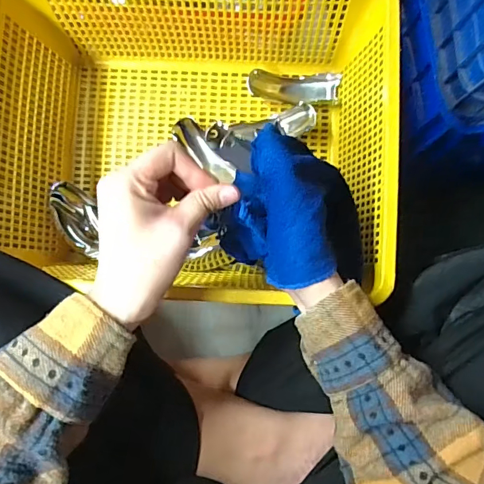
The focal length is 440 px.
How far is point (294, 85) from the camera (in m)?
0.499
